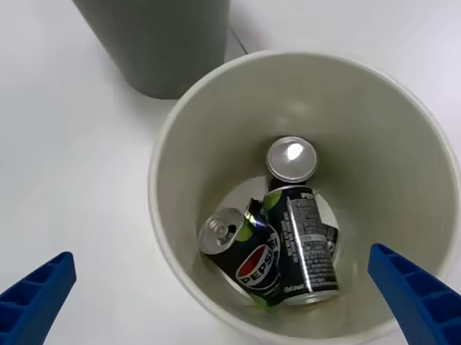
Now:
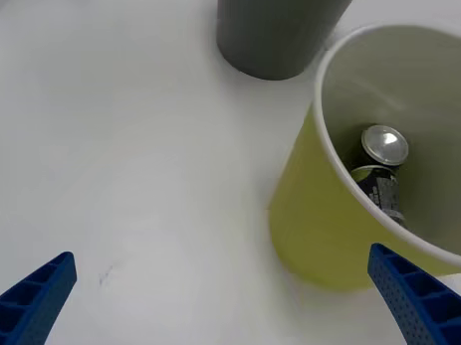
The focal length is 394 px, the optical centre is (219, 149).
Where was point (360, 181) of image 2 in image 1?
[272, 208]
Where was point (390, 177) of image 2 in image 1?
[301, 195]
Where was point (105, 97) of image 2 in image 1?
[25, 177]
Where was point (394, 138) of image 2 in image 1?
[300, 149]
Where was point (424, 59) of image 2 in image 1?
[288, 78]
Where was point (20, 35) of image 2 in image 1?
out of view
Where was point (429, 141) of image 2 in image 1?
[335, 142]
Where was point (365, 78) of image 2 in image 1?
[239, 110]
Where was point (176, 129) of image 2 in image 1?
[102, 186]
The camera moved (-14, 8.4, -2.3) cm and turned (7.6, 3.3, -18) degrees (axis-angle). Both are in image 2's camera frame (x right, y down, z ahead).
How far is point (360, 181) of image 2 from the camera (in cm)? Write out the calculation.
Match in image 1: (272, 208)
Lens distortion: small
Without the rotation = (272, 208) rotated by (-7.6, -3.3, 18) degrees = (221, 272)
Parallax in x = 221 - 360 = -139 px
Pixels from centre = 221 - 219 = 2 px
Depth = (focal length × move right - pixels from centre × move ahead) / parallax = (394 × (-14) - 2 × (-2.3)) / (-139) = (-5516 - (-4.6)) / (-139) = -5511.4 / (-139) = 39.7 cm
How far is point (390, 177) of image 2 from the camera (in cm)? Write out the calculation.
Match in image 1: (301, 195)
Lens distortion: small
Without the rotation = (301, 195) rotated by (-7.6, -3.3, 18) degrees = (253, 268)
Parallax in x = 253 - 390 = -137 px
Pixels from centre = 253 - 219 = 34 px
Depth = (focal length × move right - pixels from centre × move ahead) / parallax = (394 × (-14) - 34 × (-2.3)) / (-137) = (-5516 - (-78.2)) / (-137) = -5437.8 / (-137) = 39.7 cm
